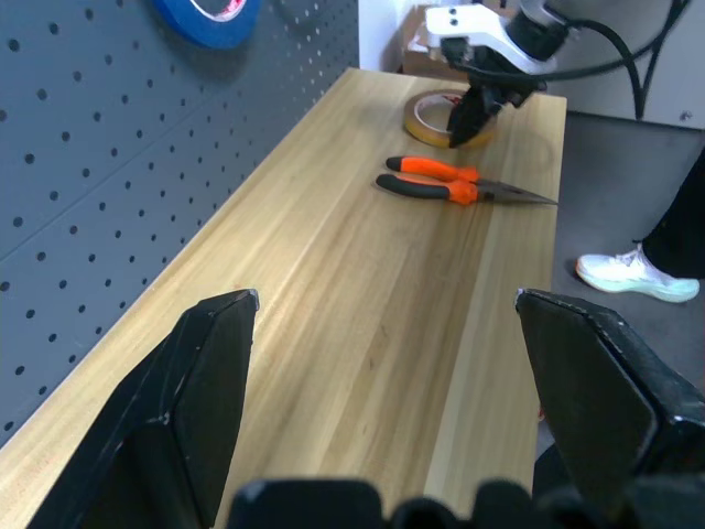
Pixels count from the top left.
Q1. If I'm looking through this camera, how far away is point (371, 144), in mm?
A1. It's 477 mm away.

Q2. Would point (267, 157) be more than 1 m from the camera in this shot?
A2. no

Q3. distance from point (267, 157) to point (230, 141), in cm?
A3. About 7.0 cm, straight-line.

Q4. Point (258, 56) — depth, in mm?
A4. Roughly 397 mm from the viewpoint.

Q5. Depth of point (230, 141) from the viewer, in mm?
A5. I'd say 393 mm.

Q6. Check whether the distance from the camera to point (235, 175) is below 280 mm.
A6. no

